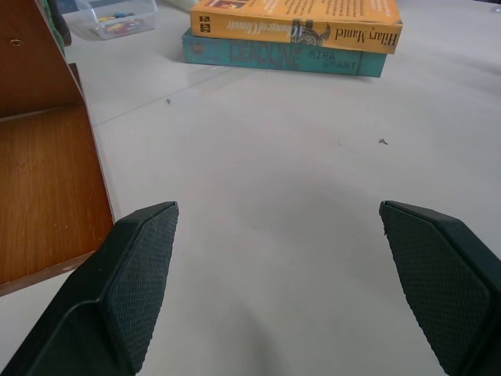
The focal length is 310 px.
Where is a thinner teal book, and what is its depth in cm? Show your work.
Position in the image: (282, 56)
Endpoints: (183, 45), (381, 71)
Apparent size = √((381 - 183)² + (71 - 45)²) = 200 px
Physical size ≈ 23.3 cm
Depth = focal length × physical size / apparent size = 310 × 23.3 / 200 = 36.1 cm
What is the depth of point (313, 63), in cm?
35.4
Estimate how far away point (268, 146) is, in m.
0.256
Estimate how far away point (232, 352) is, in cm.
14.0
